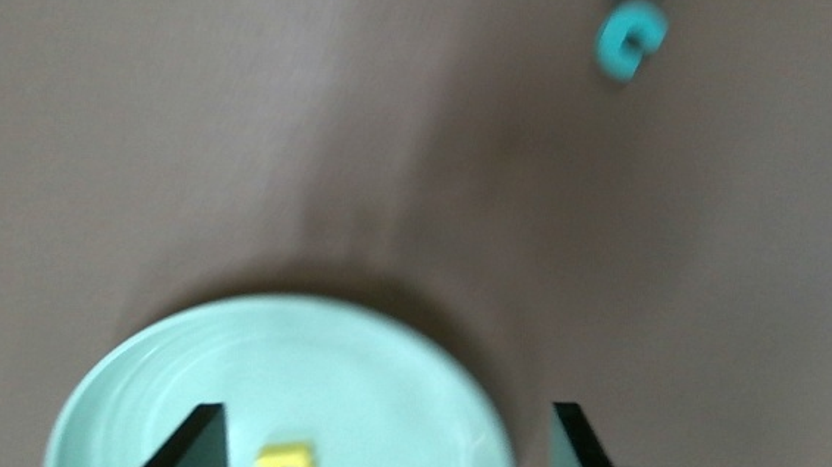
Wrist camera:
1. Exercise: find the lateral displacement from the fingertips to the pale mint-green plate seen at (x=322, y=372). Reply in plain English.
Centering the tool tip on the pale mint-green plate calls for a sideways translation of 3.5cm left.
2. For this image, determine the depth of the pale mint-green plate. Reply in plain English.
In this image, the depth of the pale mint-green plate is roughly 24.6cm.
